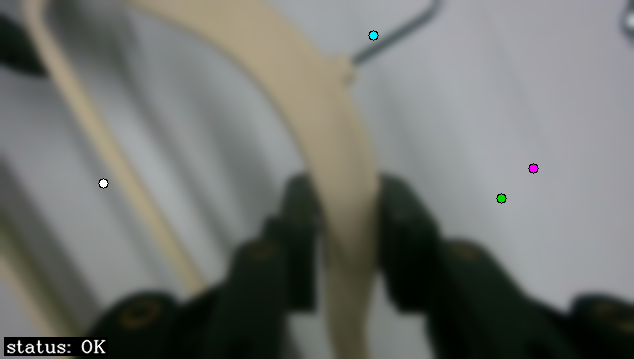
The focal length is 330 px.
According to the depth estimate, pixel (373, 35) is 15.3 cm from the camera.
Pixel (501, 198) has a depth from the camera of 15.0 cm.
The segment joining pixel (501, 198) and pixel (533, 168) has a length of 2.3 cm.
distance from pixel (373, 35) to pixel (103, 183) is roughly 12.9 cm
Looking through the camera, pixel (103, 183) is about 11.2 cm away.
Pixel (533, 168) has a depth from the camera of 15.5 cm.
